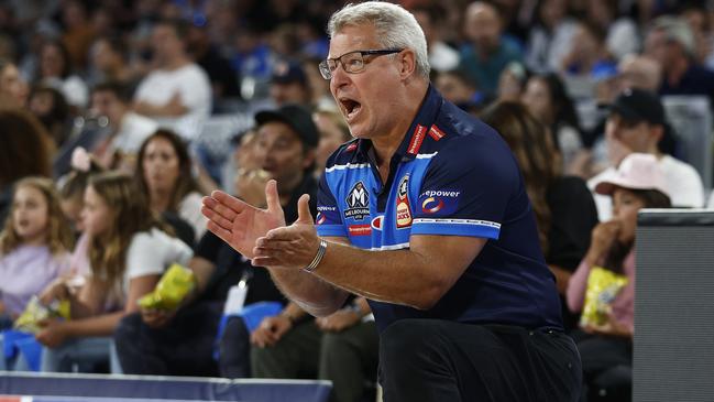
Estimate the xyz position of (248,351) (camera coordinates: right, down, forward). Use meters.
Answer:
(-0.52, 0.72, 12.00)

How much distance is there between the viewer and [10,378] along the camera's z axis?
11.0 m

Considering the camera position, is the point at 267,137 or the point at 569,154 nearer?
the point at 267,137

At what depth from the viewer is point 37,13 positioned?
3391cm

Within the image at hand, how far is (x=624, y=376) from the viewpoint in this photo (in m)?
10.5

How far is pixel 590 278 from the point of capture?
10.8m

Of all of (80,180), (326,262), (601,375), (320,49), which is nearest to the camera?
(326,262)

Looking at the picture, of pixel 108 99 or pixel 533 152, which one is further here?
pixel 108 99

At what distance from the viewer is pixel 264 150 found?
12.6m

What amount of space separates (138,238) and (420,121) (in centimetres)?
526

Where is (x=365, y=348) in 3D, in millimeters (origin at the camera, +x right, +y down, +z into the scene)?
(40, 667, 11391)

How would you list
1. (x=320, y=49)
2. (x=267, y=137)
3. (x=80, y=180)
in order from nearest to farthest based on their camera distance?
(x=267, y=137) < (x=80, y=180) < (x=320, y=49)

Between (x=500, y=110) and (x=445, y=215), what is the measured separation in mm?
4567

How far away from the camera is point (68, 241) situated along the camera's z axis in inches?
560

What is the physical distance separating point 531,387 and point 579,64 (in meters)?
14.4

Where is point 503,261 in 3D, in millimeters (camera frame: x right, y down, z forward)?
(448, 185, 7707)

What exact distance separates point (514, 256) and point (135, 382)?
3.45 metres

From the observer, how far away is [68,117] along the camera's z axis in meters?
20.8

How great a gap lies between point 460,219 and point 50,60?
18.5 metres

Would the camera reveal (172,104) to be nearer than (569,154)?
No

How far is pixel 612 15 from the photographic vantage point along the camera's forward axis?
24.0 m

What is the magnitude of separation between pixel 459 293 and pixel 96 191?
568 cm

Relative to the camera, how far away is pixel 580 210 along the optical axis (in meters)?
11.5
